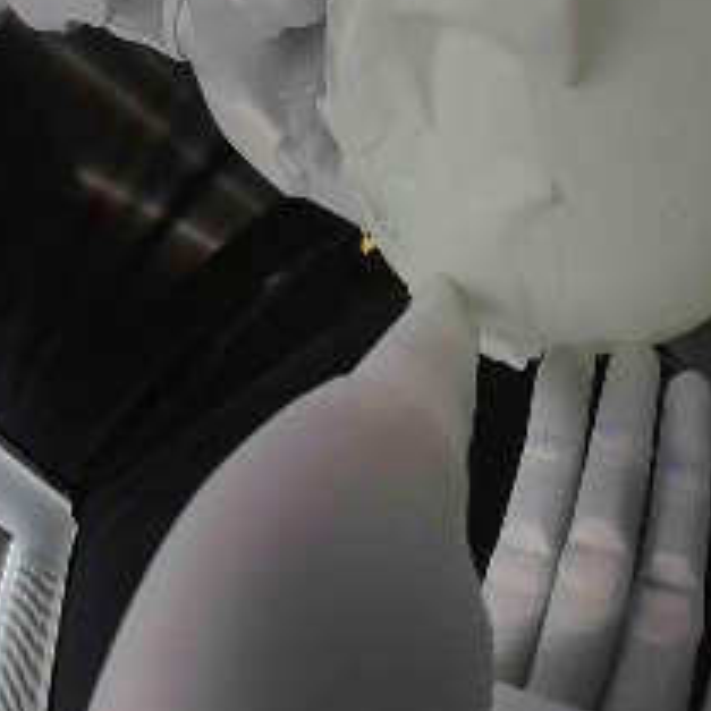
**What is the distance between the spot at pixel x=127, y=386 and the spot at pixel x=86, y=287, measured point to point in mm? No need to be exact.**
232

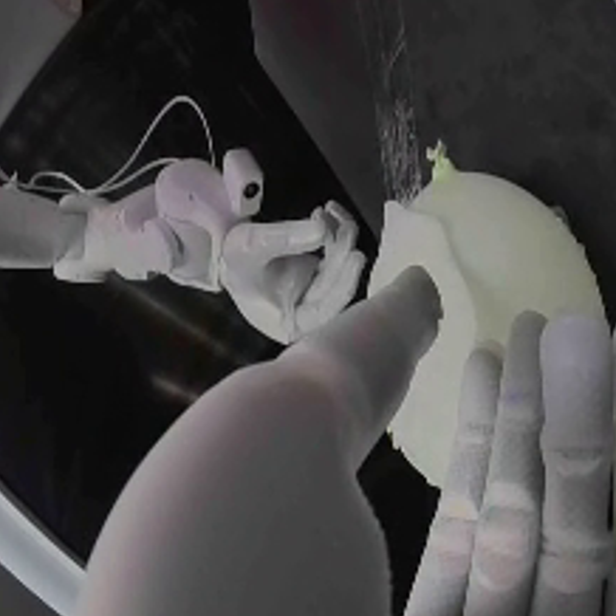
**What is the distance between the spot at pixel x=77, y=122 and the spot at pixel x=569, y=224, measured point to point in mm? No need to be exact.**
1194

